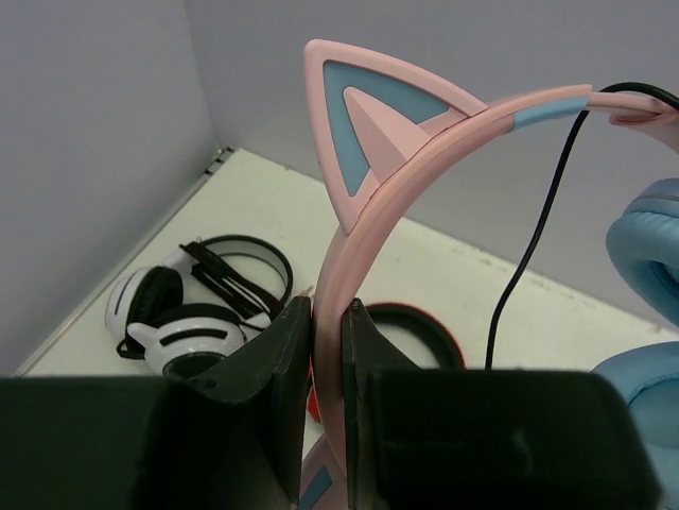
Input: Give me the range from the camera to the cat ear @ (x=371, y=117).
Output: 11.5 cm.
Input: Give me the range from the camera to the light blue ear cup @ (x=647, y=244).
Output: 15.3 cm.
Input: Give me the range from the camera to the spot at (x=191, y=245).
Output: 49.3 cm.
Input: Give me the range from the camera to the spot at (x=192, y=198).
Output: 60.1 cm.
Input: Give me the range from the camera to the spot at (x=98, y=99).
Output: 44.9 cm.
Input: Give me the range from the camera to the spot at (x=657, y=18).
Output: 31.5 cm.
